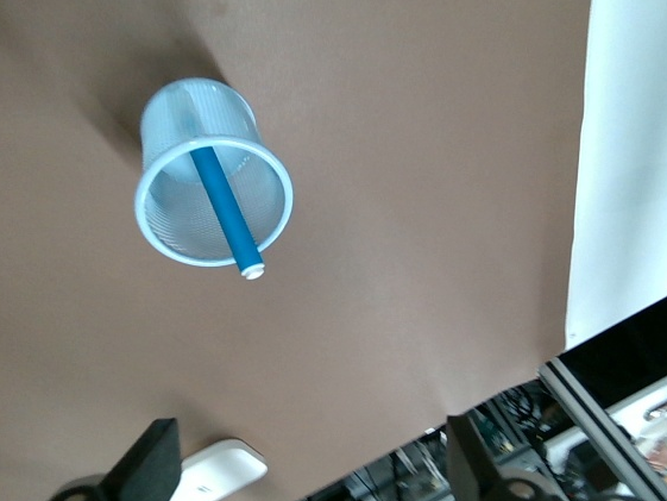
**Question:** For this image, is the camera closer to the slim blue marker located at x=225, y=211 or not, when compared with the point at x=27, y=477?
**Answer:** yes

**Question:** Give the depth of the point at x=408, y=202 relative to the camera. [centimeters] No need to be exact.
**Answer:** 45 cm, roughly.

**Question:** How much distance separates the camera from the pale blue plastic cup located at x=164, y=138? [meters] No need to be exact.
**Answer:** It's roughly 0.26 m from the lens.

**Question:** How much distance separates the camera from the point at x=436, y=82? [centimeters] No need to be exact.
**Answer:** Somewhere near 38 cm.

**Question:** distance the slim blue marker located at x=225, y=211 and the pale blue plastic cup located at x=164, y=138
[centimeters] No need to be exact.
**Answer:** I get 5 cm.

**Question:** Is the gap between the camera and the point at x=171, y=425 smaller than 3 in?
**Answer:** no

